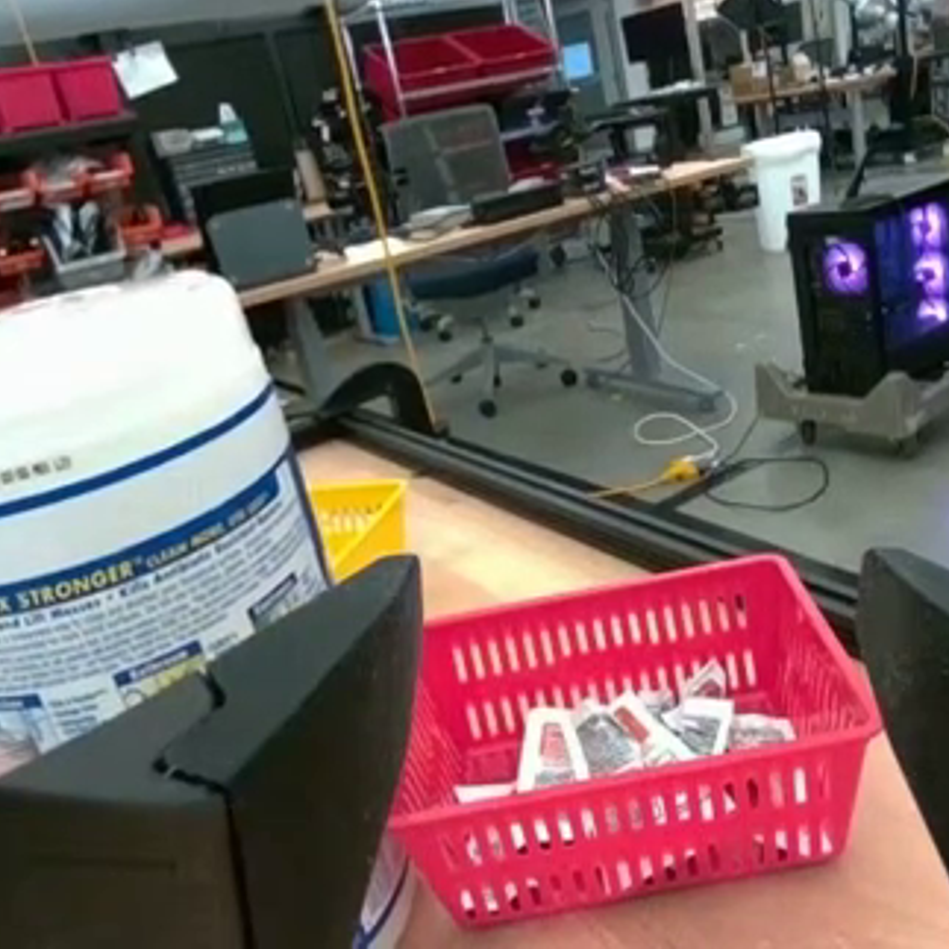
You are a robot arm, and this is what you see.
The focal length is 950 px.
Along the gripper's pointing direction, the yellow tray at (x=368, y=503) lies ahead of the fingertips by 39 centimeters.
Along the gripper's pointing direction, the red tray at (x=733, y=815) lies ahead of the fingertips by 13 centimeters.
Per the wrist feed, pointing the jaws at the red tray at (x=733, y=815) needs a move down.
Seen from the wrist camera, the red tray at (x=733, y=815) is offset from the fingertips by 5 centimeters right.
Taken left-right from the claw, the yellow tray at (x=368, y=503) is located 11 centimeters left.
